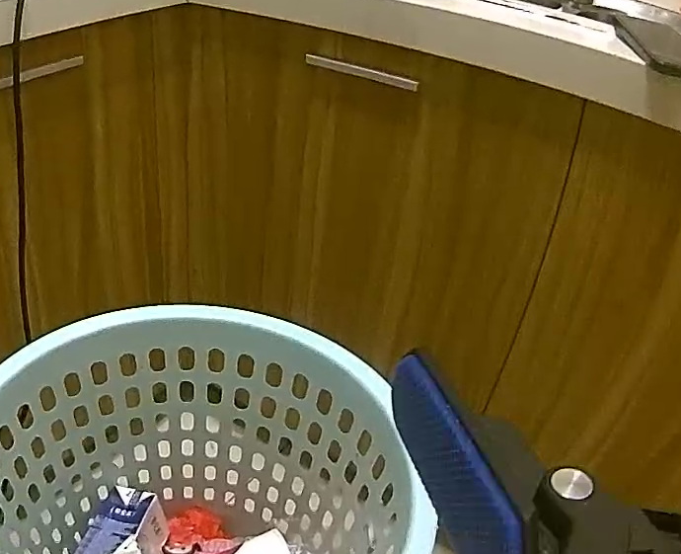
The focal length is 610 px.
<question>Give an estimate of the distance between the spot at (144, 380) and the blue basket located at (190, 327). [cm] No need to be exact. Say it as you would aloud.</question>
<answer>six centimetres</answer>
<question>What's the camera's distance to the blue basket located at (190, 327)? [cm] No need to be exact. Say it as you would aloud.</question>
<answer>forty centimetres</answer>
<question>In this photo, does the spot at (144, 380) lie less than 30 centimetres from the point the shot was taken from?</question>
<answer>no</answer>
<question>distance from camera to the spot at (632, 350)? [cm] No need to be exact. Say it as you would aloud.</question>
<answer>sixty-three centimetres</answer>
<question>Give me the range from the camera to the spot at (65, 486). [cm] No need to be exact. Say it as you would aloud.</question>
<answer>thirty-nine centimetres</answer>
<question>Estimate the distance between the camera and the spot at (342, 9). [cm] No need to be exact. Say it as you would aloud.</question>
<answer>sixty-two centimetres</answer>
